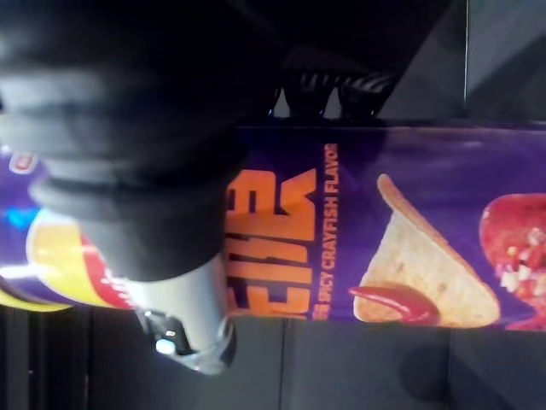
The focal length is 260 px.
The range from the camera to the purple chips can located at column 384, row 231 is 7 cm.
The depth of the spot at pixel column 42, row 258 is 8 cm.
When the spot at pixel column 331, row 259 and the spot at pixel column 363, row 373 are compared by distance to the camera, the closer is the spot at pixel column 331, row 259.
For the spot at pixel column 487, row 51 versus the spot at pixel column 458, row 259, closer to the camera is the spot at pixel column 458, row 259.
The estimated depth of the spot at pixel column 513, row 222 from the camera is 7 cm.
